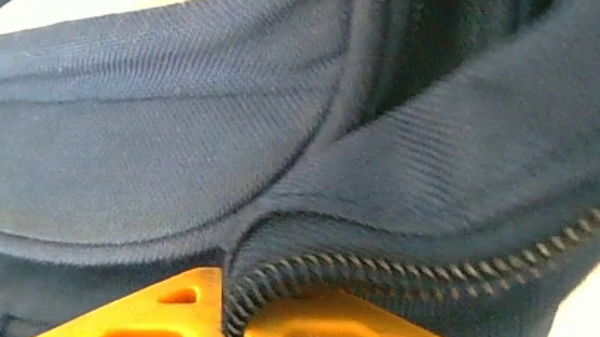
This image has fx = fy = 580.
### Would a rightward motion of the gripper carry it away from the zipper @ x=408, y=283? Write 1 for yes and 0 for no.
0

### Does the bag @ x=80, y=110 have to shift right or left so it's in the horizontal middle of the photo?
Right.

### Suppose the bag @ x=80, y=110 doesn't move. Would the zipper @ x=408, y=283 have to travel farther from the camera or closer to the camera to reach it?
Farther.

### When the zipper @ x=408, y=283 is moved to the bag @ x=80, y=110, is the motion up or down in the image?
Up.

